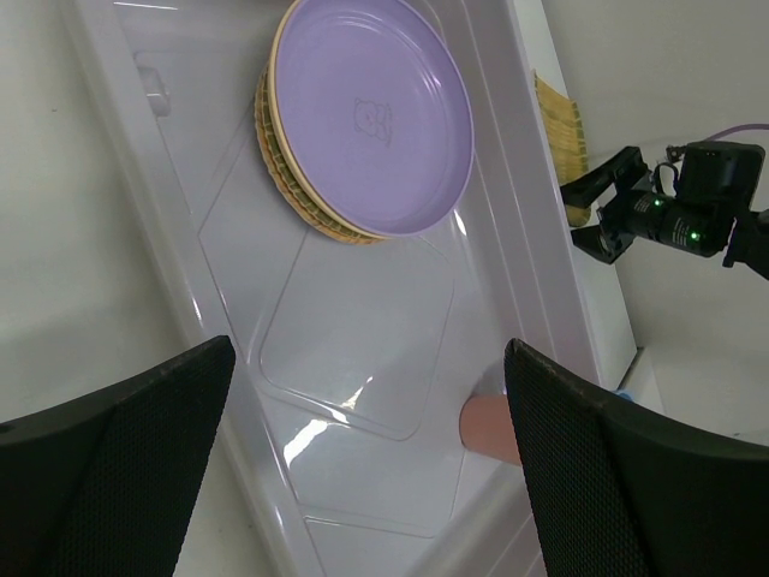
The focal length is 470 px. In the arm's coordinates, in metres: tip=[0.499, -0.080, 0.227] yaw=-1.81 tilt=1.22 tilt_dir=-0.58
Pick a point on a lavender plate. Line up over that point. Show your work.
Lavender plate: pixel (373, 102)
Spot straight below the gripper: (156, 365)
Gap right in the image ~ 0.131 m
Gap up in the image ~ 0.219 m
Image right, in the arm's axes = (cos(yaw), sin(yaw)) = (cos(-1.81), sin(-1.81)) = (-0.237, -0.972)
Image up, in the arm's axes = (-sin(yaw), cos(yaw)) = (0.972, -0.237)
Move = gap right * image right + gap up * image up = 0.131 * (-0.237, -0.972) + 0.219 * (0.972, -0.237) = (0.182, -0.179) m
New position = tip + move = (0.499, -0.080) + (0.182, -0.179) = (0.681, -0.259) m
Distance to move = sqrt(0.182**2 + (-0.179)**2) = 0.255 m
Lined up to begin with (within 0.02 m)? 0.255 >= 0.02, so no
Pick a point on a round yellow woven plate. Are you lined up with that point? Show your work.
Round yellow woven plate: pixel (294, 167)
Spot straight below the gripper: (156, 365)
Gap right in the image ~ 0.060 m
Gap up in the image ~ 0.135 m
Image right, in the arm's axes = (cos(yaw), sin(yaw)) = (cos(-1.81), sin(-1.81)) = (-0.237, -0.972)
Image up, in the arm's axes = (-sin(yaw), cos(yaw)) = (0.972, -0.237)
Move = gap right * image right + gap up * image up = 0.060 * (-0.237, -0.972) + 0.135 * (0.972, -0.237) = (0.117, -0.090) m
New position = tip + move = (0.499, -0.080) + (0.117, -0.090) = (0.616, -0.170) m
Distance to move = sqrt(0.117**2 + (-0.090)**2) = 0.148 m
Lined up (within 0.02 m)? 0.148 >= 0.02, so no
